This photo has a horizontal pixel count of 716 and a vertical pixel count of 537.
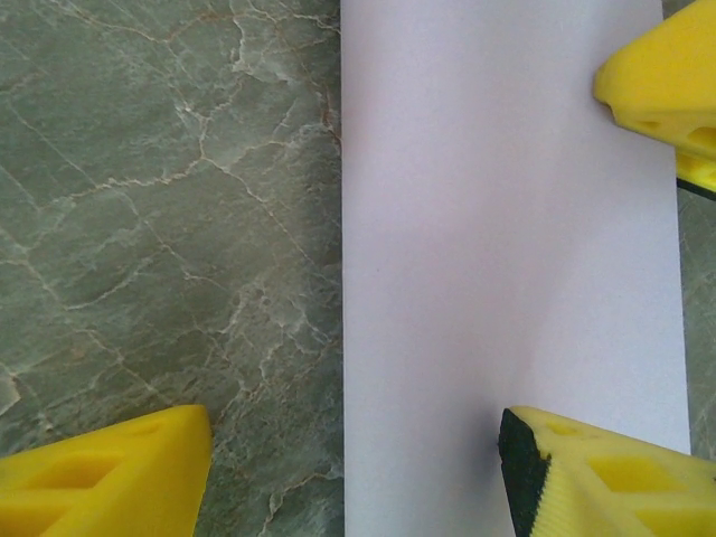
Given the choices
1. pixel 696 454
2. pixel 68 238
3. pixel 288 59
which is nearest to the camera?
pixel 68 238

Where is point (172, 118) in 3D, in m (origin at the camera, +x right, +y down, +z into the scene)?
(-0.039, -0.033, 0.096)

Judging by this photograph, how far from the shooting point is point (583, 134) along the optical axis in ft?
0.396

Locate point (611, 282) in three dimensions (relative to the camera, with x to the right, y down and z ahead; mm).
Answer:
(72, 4, 122)

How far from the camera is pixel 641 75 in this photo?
0.105m

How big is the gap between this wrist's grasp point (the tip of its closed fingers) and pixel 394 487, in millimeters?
23

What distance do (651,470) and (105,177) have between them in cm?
11.1

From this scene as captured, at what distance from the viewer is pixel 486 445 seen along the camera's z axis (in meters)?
0.112

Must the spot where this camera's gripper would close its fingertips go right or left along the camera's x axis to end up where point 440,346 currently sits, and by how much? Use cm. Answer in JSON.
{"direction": "right", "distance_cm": 2.1}

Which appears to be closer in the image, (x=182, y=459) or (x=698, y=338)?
(x=182, y=459)

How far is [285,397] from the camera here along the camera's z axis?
0.335ft

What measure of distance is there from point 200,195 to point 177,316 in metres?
0.027

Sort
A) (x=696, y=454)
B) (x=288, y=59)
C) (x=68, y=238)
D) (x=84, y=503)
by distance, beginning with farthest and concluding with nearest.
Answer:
1. (x=696, y=454)
2. (x=288, y=59)
3. (x=68, y=238)
4. (x=84, y=503)

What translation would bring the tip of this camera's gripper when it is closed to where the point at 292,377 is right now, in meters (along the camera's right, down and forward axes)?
(-0.015, -0.009, 0.009)

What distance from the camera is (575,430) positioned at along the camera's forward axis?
7.7 centimetres

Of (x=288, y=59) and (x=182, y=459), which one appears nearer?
(x=182, y=459)

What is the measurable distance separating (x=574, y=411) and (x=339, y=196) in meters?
0.085

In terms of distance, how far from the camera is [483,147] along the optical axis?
0.116 meters

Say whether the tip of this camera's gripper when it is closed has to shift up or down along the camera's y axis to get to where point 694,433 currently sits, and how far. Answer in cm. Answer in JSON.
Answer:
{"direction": "down", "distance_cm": 2.5}

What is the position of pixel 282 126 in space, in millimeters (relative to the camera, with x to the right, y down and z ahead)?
(-17, -34, 105)

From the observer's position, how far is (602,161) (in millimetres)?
121

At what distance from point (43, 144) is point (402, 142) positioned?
0.079m

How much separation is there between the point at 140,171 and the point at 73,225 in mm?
17

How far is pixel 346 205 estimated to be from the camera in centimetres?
10.9

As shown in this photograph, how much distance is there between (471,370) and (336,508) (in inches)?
1.86

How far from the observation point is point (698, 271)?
167 mm
